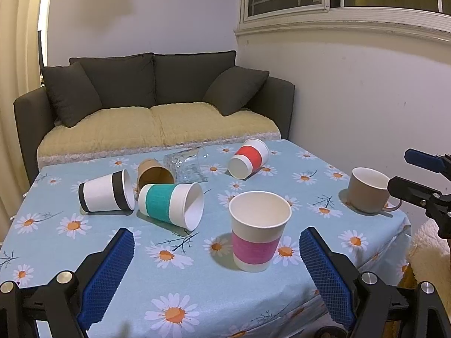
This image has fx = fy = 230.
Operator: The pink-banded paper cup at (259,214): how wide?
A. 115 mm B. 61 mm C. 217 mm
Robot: B
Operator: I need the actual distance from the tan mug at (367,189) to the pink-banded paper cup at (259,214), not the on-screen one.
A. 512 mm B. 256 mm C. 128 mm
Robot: B
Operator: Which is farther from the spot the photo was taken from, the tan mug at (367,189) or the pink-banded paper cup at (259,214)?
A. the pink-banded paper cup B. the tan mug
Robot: B
